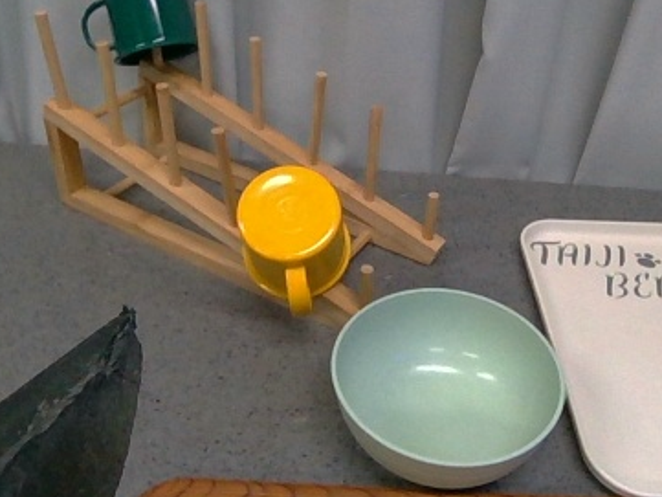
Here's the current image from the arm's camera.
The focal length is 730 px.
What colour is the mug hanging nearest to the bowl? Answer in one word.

Yellow

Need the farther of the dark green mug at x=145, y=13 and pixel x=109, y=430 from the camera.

dark green mug at x=145, y=13

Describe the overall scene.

A wooden rack with upright pegs stands on a grey speckled surface, with mugs placed on it. A bowl and a tray with lettering are nearby, and a dark, crumpled-looking object pokes in at the left. A pale curtain hangs behind everything.

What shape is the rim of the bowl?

The rim of the bowl is round.

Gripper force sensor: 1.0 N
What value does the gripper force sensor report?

1.0 N

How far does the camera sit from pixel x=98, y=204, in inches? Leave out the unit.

25.0

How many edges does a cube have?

A cube has twelve edges.

